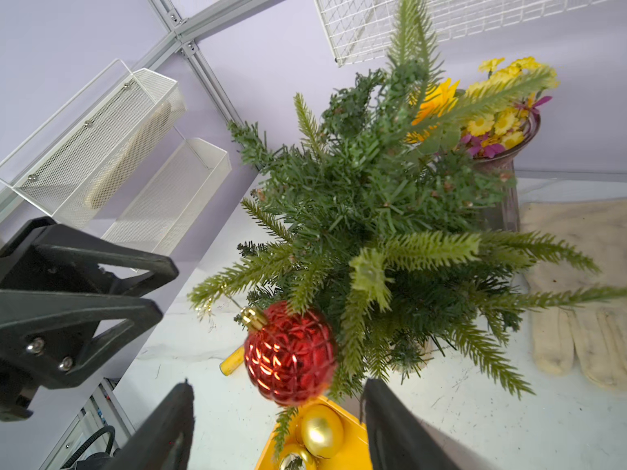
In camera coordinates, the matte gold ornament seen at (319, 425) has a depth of 37 centimetres.
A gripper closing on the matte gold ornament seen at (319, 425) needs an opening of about 6 centimetres.
